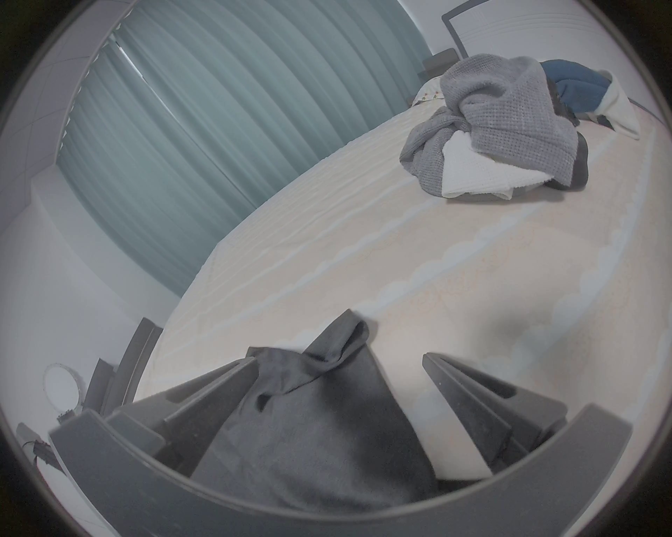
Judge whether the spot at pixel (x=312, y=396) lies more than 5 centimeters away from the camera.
Yes
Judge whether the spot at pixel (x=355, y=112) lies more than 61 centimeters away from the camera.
Yes
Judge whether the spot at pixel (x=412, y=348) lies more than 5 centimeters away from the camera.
Yes
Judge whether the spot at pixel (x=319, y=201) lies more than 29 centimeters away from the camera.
Yes
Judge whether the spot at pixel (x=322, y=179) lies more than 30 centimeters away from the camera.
Yes
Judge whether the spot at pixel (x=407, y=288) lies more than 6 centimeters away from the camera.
Yes
